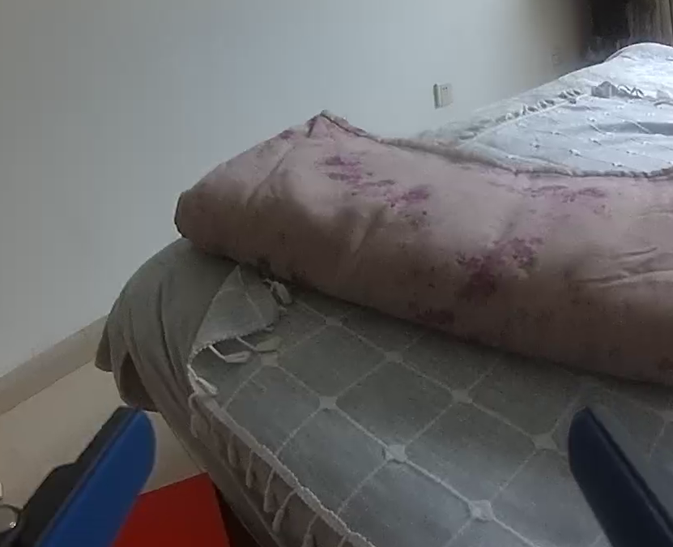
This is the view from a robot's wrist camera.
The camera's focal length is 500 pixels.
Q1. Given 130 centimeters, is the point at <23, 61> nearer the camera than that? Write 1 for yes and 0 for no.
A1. 1

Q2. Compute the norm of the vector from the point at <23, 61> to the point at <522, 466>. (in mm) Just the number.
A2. 1134

